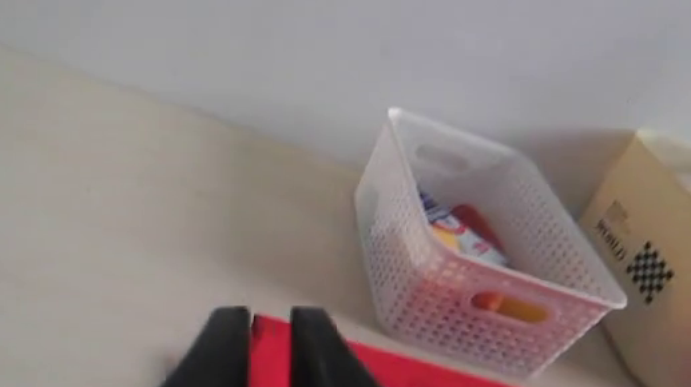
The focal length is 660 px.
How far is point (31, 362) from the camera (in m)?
0.329
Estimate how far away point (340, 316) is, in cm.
44.6
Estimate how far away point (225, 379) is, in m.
0.089
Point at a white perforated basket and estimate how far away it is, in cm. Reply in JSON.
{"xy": [425, 283], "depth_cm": 41.7}
